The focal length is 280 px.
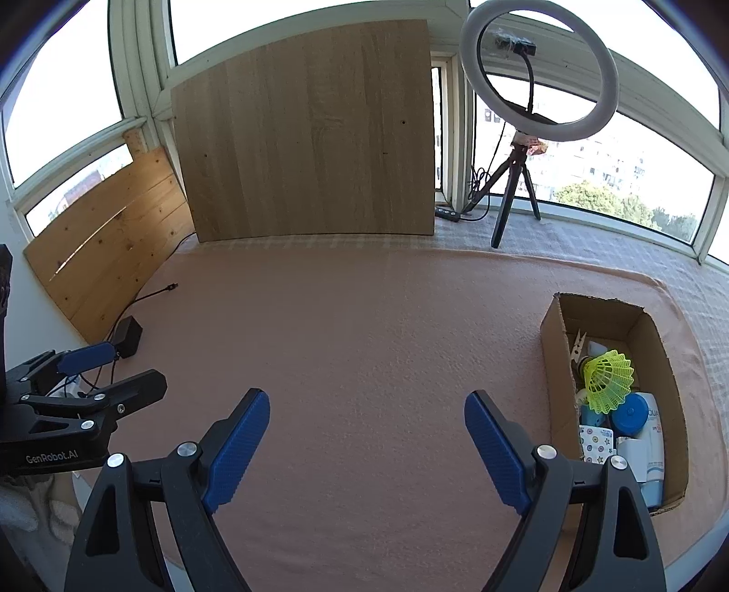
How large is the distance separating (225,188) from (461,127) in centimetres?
48.5

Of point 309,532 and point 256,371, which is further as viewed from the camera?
point 256,371

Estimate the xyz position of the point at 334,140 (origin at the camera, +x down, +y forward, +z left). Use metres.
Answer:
(-0.301, 0.414, 0.055)

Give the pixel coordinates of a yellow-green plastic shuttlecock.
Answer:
(608,380)

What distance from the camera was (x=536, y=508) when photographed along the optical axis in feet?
0.150

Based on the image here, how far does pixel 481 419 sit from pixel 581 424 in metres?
0.235

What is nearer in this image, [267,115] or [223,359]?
[223,359]

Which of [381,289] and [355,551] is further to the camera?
[381,289]

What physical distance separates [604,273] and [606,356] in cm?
29.2

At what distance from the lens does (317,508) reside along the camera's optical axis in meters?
0.212

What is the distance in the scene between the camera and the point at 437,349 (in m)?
0.320

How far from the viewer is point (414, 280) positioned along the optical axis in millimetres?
407

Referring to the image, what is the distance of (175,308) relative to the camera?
17.00 inches

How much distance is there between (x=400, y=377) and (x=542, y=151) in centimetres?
46.3

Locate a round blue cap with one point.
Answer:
(630,410)

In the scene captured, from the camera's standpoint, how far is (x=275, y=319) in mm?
384

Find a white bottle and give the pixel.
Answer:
[649,451]

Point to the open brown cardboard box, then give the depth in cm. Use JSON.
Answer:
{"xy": [551, 364], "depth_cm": 25.9}

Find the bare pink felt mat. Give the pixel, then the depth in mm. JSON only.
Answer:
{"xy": [365, 328], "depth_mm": 354}

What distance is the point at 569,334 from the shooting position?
0.300 m

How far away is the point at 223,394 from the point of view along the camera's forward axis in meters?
0.305

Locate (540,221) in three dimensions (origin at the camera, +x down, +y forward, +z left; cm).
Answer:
(-21.1, 51.2, -38.5)
